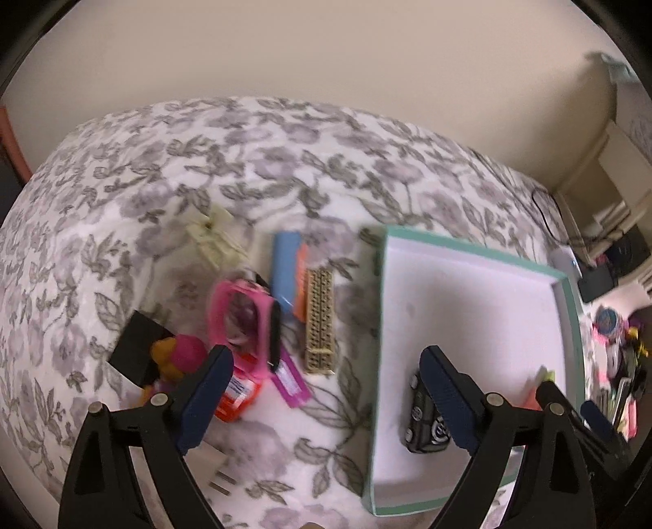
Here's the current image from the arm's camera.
**Question:** Nearer to camera: the spot at x=326, y=240, or the pink watch seen at x=244, y=318?
**Answer:** Between the spot at x=326, y=240 and the pink watch seen at x=244, y=318, the one that comes first in depth is the pink watch seen at x=244, y=318.

**Question:** Does the spot at x=318, y=166 lie farther from the camera than the black cube seen at x=136, y=349? Return a boolean.
**Answer:** True

**Question:** Please report the distance between the lens and the beige perforated block seen at x=321, y=321.
**Answer:** The camera's distance to the beige perforated block seen at x=321, y=321 comes out to 7.2 inches.

**Question:** the depth at the orange container seen at x=238, y=394?
**Answer:** Relative to the camera, the orange container seen at x=238, y=394 sits at a depth of 5.8 inches.

**Question:** The spot at x=416, y=143 vs the cream clip seen at x=214, y=234: how much deeper into the scene is the first?
**Answer:** Compared with the cream clip seen at x=214, y=234, the spot at x=416, y=143 is farther from the lens by 6.3 inches.

**Question:** is the spot at x=341, y=419 nearer to camera compared to the spot at x=219, y=137
Return a boolean.
**Answer:** True

**Question:** Along the viewing direction, how far away is the spot at x=284, y=131?
**Answer:** As far as I can tell, the spot at x=284, y=131 is 12.0 inches from the camera.

**Question:** how far is it the orange container seen at x=238, y=394 to the cream clip seen at x=214, y=234
**Answer:** The actual distance between the orange container seen at x=238, y=394 and the cream clip seen at x=214, y=234 is close to 4.6 inches.

